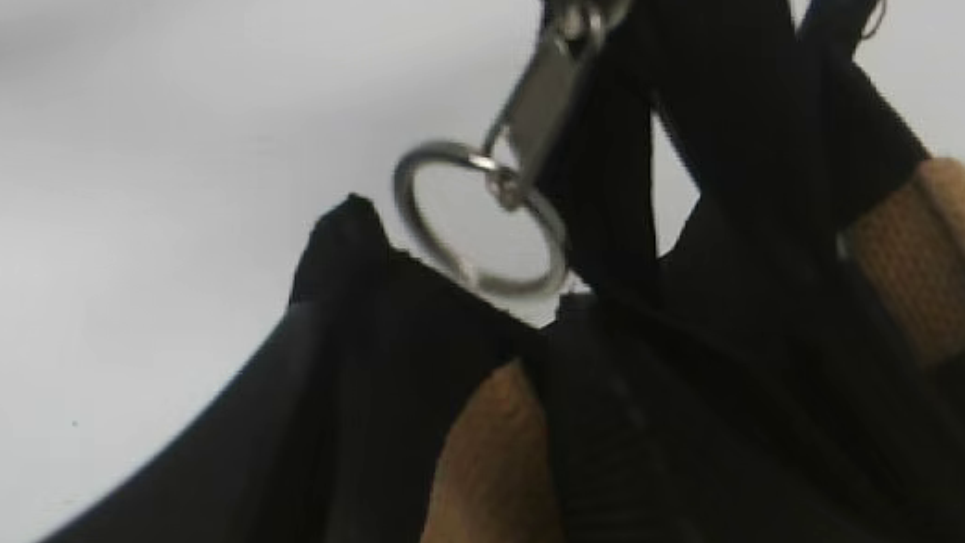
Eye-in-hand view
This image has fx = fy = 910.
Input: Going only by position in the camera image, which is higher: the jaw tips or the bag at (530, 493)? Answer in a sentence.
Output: The jaw tips are higher in the camera image.
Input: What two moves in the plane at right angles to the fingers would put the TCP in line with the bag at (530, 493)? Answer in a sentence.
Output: Adjust 1.0 centimeters right and 0.7 centimeters down.
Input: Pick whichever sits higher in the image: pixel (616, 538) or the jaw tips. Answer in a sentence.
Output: The jaw tips are higher in the image.
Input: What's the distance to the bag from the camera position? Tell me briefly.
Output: About 11.2 centimeters from the camera.
